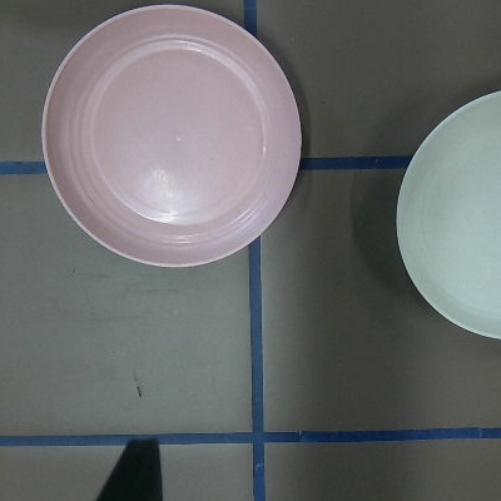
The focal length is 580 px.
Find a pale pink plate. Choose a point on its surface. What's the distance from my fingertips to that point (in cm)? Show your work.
Where the fingertips would meet: at (333, 448), depth ≈ 16.0 cm
Pale pink plate: at (173, 134), depth ≈ 47.3 cm
Forward = object depth − fingertip depth = 47.3 − 16.0 = 31.3 cm
Right of the fingertips ≈ -10.6 cm
Down from the fingertips ≈ -14.4 cm
Distance = √(forward² + right² + down²) = √(31.3² + (-10.6)² + (-14.4)²) = 36.0 cm
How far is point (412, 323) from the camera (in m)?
0.501
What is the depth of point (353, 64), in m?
0.468
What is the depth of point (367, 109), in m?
0.474
